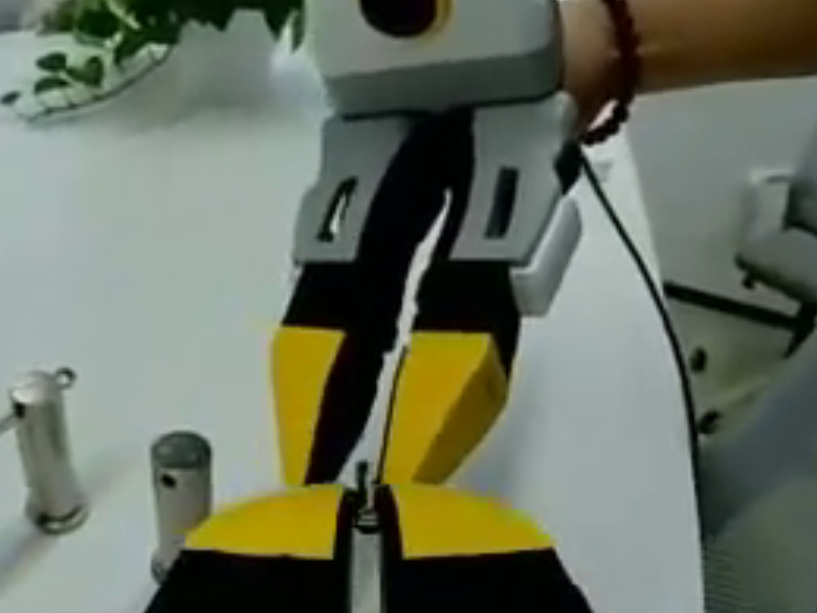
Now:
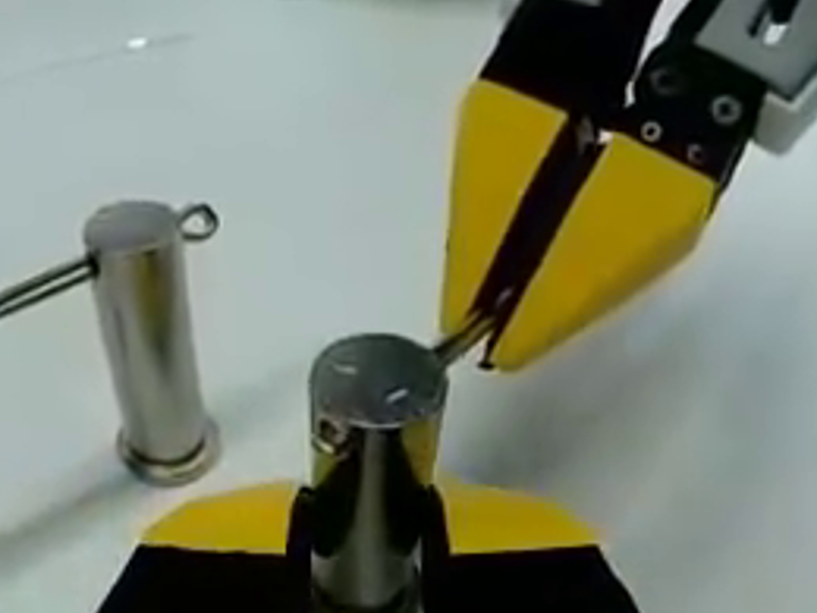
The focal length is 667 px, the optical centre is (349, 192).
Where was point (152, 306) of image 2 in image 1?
[50, 431]
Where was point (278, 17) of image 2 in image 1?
[41, 154]
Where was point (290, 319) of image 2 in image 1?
[108, 421]
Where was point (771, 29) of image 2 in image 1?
moved
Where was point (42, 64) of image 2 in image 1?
out of view
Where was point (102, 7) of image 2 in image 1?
out of view
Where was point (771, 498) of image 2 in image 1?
hidden
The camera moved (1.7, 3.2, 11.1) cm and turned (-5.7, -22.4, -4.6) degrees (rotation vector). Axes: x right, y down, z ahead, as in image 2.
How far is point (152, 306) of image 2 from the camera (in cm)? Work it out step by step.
Same point in image 1: (50, 431)
Lens distortion: too large to triangulate
Depth by eye ≈ 12.2 cm
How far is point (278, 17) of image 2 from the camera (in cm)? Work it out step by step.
Same point in image 1: (41, 154)
Lens distortion: too large to triangulate
Depth by eye ≈ 54.2 cm
